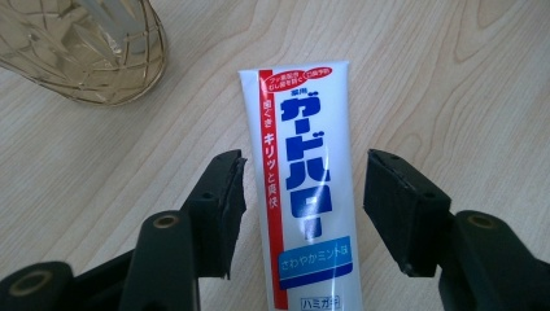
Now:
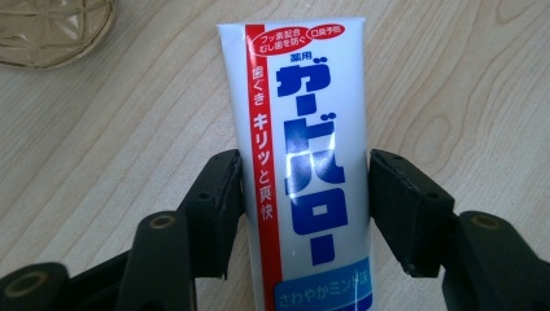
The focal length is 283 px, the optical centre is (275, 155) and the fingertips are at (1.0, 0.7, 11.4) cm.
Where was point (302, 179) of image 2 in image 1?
[299, 179]
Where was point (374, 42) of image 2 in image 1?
[357, 79]
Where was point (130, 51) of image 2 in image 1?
[175, 90]
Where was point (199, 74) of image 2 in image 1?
[225, 106]
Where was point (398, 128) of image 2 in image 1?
[379, 144]
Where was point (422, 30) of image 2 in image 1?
[395, 69]
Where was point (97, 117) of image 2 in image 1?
[150, 139]
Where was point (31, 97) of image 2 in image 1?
[104, 126]
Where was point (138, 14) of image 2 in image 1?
[181, 65]
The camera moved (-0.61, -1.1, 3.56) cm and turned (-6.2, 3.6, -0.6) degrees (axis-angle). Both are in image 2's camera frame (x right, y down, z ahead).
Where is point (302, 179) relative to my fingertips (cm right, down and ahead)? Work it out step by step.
Match in image 1: (299, 179)
Lens distortion: small
Without the rotation = (299, 179) rotated by (6.2, -3.6, 0.6) degrees = (281, 148)
Disparity in y = 148 − 179 = -31 px
Pixels from centre = 148 − 155 = -7 px
Depth = (focal length × move down − pixels from centre × move ahead) / disparity = (283 × (-1.1) − (-7) × 3.56) / (-31) = (-311.3 − (-24.92)) / (-31) = -286.38 / (-31) = 9.2 cm
Right of the camera = (x − centre x) × depth / focal length = (302 − 275) × 9.2 / 283 = 0.9 cm
Down from the camera = (y − centre y) × depth / focal length = (179 − 155) × 9.2 / 283 = 0.8 cm
From the fingertips = (right, down, depth) − fingertips = (0.9, 0.8, 9.2) − (1.0, 0.7, 11.4) = (-0.1, 0.1, -2.2) cm
Between the fingers? yes
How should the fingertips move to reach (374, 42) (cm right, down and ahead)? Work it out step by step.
Match in image 1: (357, 79)
Lens distortion: small
Without the rotation = (357, 79) rotated by (6.2, -3.6, 0.6) degrees = (342, 47)
Disparity in x = 342 − 374 = -32 px
Pixels from centre = 342 − 275 = 67 px
Depth = (focal length × move right − pixels from centre × move ahead) / disparity = (283 × (-0.61) − 67 × 3.56) / (-32) = (-172.63 − 238.52) / (-32) = -411.15 / (-32) = 12.8 cm
Right of the camera = (x − centre x) × depth / focal length = (374 − 275) × 12.8 / 283 = 4.5 cm
Down from the camera = (y − centre y) × depth / focal length = (42 − 155) × 12.8 / 283 = -5.1 cm
From the fingertips = (right, down, depth) − fingertips = (4.5, -5.1, 12.8) − (1.0, 0.7, 11.4) = (3.5, -5.8, 1.4) cm
Between the fingers? no
